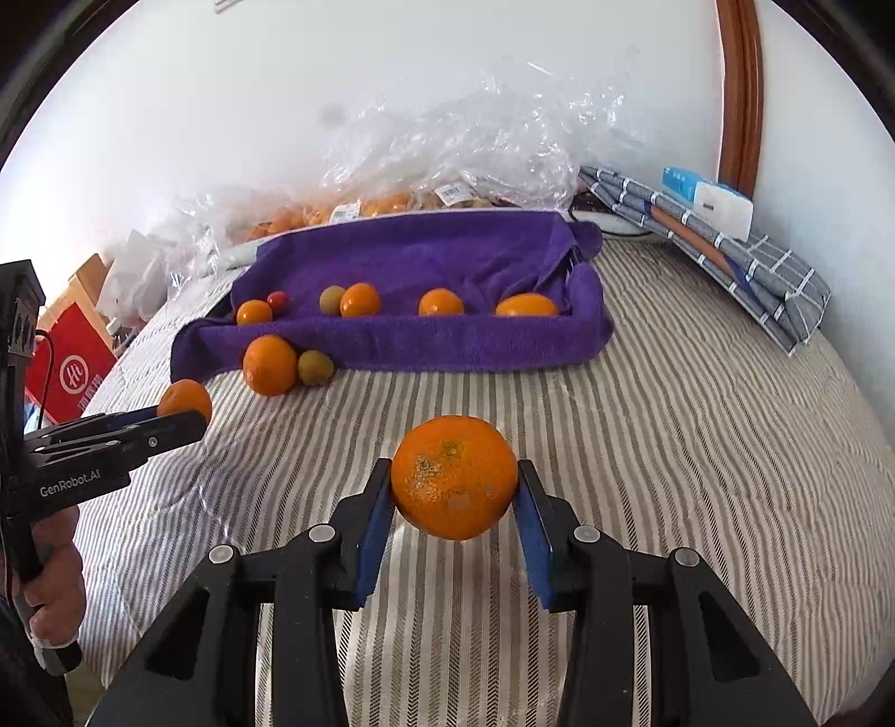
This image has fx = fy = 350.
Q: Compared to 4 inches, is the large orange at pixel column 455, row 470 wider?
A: no
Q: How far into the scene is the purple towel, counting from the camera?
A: 12.4 inches
